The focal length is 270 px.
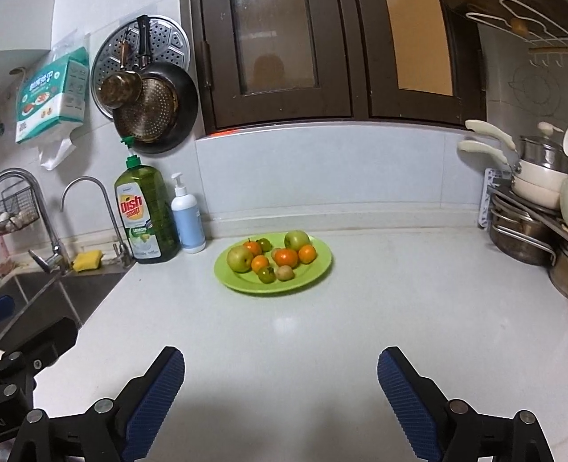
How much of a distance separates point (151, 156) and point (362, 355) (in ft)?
2.076

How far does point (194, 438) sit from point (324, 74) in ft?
2.392

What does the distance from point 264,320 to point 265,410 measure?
0.495 feet

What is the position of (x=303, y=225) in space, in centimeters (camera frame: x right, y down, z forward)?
(4.6, -1.4, 65.9)

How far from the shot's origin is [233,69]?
593mm

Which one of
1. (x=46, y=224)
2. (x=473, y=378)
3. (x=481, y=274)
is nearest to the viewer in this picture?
(x=473, y=378)

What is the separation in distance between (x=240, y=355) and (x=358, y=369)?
0.496ft

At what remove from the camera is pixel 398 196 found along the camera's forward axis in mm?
629

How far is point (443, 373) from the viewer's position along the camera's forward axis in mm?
256

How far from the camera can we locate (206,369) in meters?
0.305

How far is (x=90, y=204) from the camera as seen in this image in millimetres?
675

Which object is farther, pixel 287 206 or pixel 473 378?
pixel 287 206

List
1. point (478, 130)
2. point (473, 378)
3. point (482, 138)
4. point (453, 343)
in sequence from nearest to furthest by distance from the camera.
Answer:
point (473, 378)
point (453, 343)
point (478, 130)
point (482, 138)

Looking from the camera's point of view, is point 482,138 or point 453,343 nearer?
point 453,343

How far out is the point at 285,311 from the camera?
400 millimetres

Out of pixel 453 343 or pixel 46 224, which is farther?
pixel 46 224

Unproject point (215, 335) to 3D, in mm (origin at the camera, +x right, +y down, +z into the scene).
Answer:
(-99, 146, 363)

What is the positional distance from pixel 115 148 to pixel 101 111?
0.115 m

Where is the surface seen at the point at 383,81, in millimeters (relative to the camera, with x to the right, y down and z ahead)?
(242, -378, 580)

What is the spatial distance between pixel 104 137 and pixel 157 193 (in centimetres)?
27.2

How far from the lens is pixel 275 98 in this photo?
0.621 m

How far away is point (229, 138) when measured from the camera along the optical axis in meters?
0.599

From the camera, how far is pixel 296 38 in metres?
0.569
